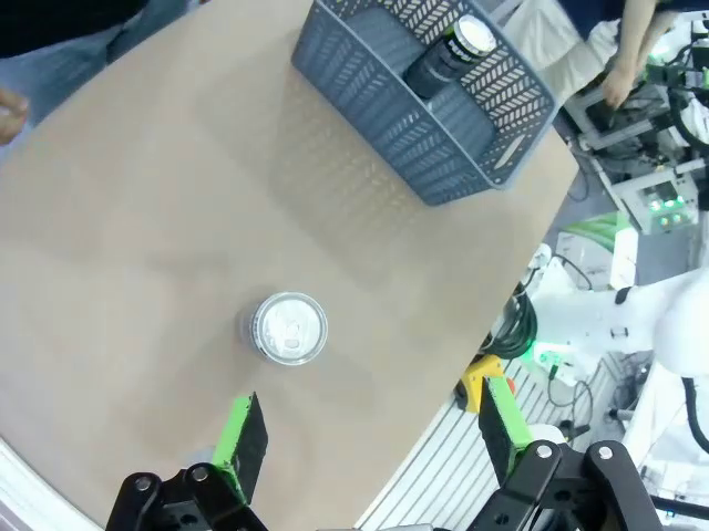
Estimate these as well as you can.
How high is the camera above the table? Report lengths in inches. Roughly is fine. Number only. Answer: 15
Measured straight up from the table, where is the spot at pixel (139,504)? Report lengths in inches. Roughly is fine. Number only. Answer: 11
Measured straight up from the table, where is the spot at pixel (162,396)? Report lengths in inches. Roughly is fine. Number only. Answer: 0
